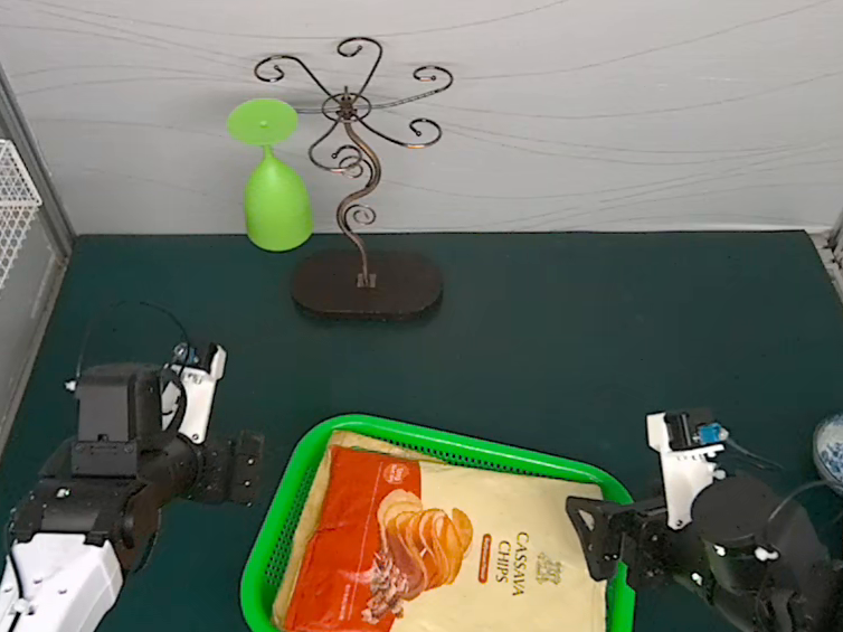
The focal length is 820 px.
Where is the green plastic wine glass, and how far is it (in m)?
(280, 225), 0.988 m
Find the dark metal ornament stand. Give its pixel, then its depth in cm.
(331, 285), 117.1 cm
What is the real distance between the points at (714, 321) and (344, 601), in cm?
67.6
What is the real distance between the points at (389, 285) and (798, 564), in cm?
73.5
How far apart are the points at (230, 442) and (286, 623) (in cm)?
18.3
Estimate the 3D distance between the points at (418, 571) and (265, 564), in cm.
16.3
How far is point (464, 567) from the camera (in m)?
0.791
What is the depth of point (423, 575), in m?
0.776
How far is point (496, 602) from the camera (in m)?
0.777
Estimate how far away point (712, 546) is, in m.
0.546
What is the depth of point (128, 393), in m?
0.617
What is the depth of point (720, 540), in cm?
53.9
